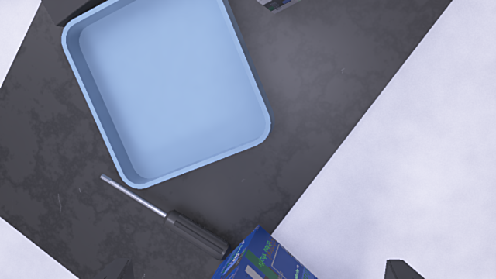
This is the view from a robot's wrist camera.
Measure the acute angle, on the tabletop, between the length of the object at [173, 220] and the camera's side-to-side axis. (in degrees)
Roughly 28 deg
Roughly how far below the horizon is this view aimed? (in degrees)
Roughly 74 deg
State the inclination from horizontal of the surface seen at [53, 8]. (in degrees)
Roughly 0 deg
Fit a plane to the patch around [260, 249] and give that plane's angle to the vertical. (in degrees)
Roughly 0 deg
